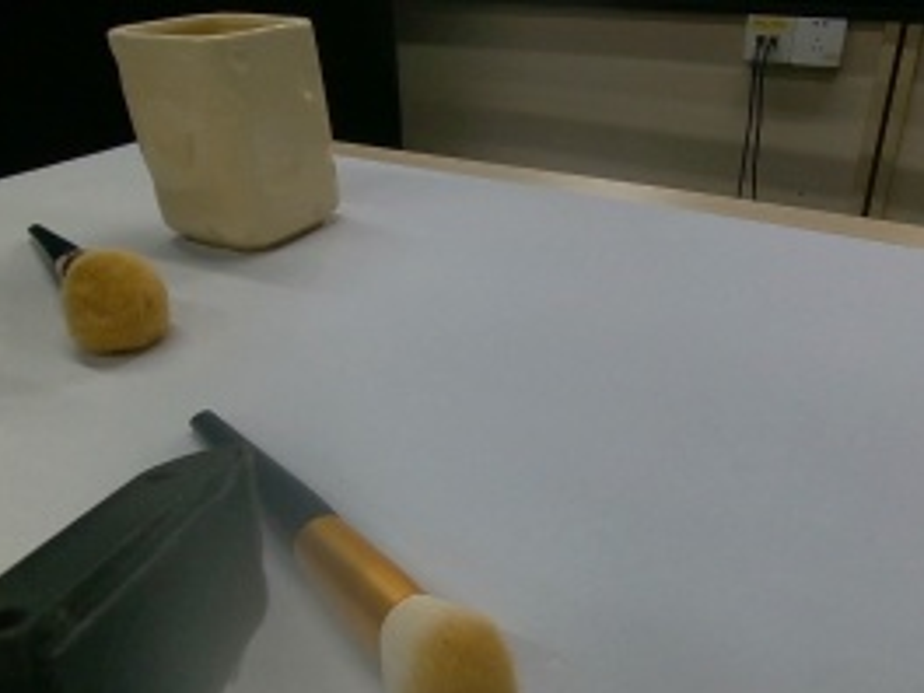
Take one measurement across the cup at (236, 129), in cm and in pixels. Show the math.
True size ≈ 9.8 cm
Opposite edges: (140, 146), (327, 115)
Size in pixels = sqrt((327 - 140)^2 + (146 - 115)^2) = 190 px
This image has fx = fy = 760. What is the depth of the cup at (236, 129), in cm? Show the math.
Distance = focal length * true size / size in pixels = 760 * 9.8 / 190 = 39.2 cm
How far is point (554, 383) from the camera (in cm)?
29.6
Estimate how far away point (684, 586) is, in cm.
20.7
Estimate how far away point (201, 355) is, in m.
0.318
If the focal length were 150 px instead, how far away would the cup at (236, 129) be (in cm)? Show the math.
Distance = focal length * true size / size in pixels = 150 * 9.8 / 190 = 7.7 cm
